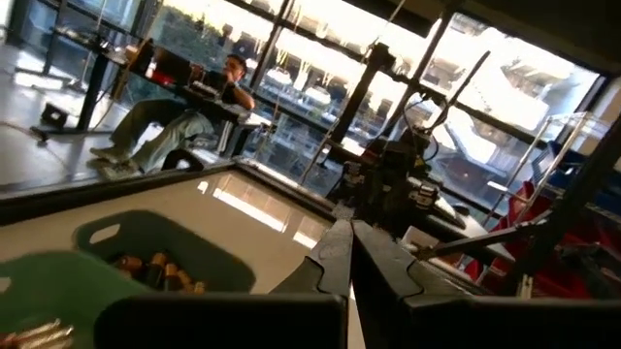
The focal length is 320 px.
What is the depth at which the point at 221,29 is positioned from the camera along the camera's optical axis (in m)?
3.427

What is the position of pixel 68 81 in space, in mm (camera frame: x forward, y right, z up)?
(3417, -2690, 1056)

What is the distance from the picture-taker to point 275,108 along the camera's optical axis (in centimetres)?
347.9

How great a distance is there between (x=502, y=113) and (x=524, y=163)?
636 millimetres

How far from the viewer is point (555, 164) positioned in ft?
6.740

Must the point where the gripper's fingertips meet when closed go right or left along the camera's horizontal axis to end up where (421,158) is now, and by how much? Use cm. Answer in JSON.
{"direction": "right", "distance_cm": 20.2}

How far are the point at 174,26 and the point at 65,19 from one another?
1201mm

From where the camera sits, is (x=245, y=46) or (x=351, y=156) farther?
(x=245, y=46)

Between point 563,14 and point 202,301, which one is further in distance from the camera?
point 563,14

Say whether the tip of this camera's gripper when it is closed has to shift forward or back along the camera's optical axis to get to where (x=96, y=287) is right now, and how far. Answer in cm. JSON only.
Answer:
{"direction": "forward", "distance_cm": 13.3}

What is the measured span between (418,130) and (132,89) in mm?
3502

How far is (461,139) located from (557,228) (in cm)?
286.5

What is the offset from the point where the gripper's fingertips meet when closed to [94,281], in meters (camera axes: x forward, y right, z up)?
(0.133, -0.181, -0.062)

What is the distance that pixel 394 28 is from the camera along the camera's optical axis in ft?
10.288

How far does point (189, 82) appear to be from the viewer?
2.167 meters

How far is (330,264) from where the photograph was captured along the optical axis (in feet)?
0.231

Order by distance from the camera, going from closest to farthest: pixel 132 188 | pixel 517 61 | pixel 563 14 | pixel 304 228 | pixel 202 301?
pixel 202 301
pixel 132 188
pixel 304 228
pixel 563 14
pixel 517 61

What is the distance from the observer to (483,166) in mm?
3254

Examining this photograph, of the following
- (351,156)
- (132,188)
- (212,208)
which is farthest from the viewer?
(351,156)

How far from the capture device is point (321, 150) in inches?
47.04

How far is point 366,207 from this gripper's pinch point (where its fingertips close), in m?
0.677

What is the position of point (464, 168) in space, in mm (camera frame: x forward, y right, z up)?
(3301, 1590, 103)

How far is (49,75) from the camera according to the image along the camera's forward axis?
339.7cm

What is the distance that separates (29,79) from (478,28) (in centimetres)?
457.5

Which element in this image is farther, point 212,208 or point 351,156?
point 351,156

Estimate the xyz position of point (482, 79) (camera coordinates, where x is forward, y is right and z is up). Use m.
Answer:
(3.140, 1.703, 0.987)

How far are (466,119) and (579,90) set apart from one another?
995 millimetres
